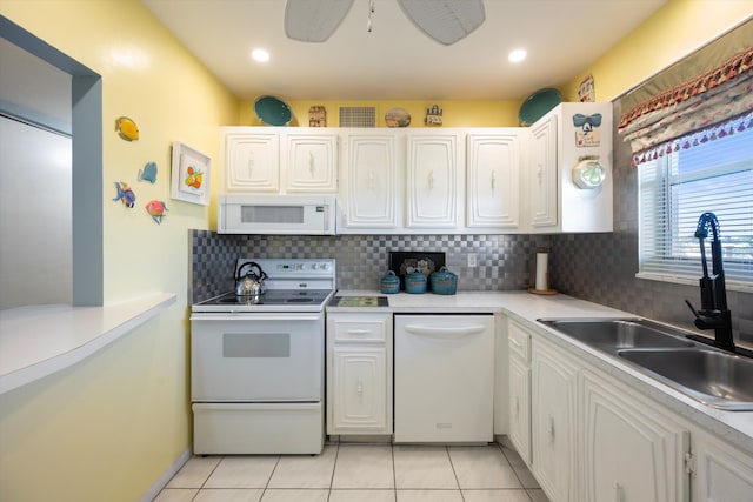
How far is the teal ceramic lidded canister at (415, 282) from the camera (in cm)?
244.1
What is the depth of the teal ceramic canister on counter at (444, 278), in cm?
240.2
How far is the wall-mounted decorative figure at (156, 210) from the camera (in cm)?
164.3
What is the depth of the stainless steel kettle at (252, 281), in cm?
228.1
